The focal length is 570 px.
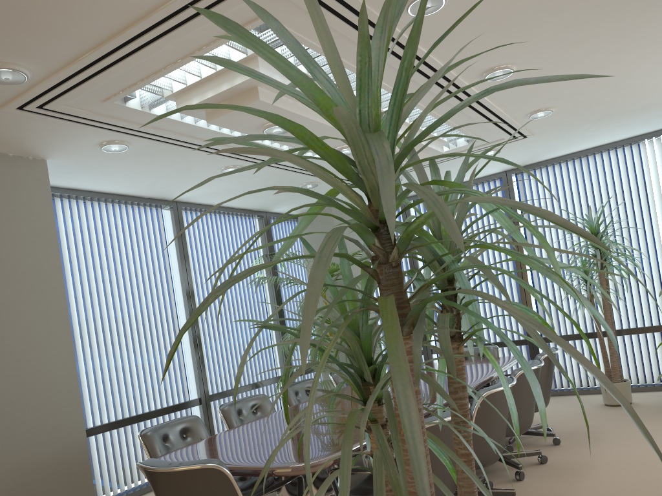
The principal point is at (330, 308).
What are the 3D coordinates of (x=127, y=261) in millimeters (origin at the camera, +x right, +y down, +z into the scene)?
(-2157, -501, 6028)

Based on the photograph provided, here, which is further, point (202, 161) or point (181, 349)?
point (181, 349)

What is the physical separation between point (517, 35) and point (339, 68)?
3203 millimetres

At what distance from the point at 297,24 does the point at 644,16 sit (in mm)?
2246

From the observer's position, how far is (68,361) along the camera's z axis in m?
4.47

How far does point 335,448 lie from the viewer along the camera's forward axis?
122 inches

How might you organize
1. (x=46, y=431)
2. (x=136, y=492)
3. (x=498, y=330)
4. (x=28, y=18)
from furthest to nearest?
(x=136, y=492), (x=46, y=431), (x=28, y=18), (x=498, y=330)

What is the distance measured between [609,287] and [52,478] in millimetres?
5881

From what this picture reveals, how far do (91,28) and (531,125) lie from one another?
4.28m

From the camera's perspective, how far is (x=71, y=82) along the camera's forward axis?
3300 mm

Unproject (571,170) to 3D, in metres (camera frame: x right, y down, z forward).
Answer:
(3.06, -1.76, 7.25)

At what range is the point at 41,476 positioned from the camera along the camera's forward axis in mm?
4170

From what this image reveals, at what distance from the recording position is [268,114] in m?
0.84

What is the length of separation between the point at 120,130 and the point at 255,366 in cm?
399

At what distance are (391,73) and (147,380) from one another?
155 inches

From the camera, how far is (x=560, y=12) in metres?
3.38

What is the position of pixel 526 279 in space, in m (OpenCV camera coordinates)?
(2.59, -0.38, 7.54)

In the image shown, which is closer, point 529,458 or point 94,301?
point 529,458

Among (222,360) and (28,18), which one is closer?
(28,18)

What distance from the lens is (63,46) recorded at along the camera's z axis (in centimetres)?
293

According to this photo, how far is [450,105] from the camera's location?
4704mm

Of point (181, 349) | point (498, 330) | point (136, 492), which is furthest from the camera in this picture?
point (181, 349)

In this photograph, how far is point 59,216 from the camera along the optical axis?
17.7 feet
